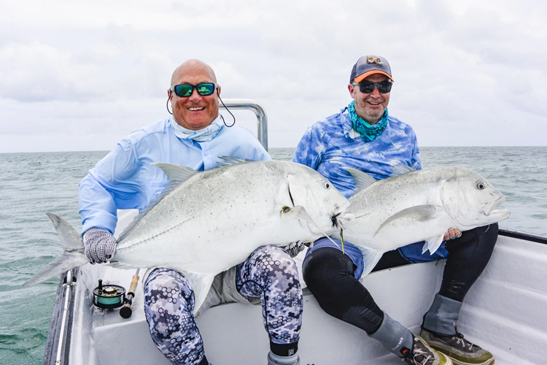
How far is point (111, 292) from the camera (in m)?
2.363
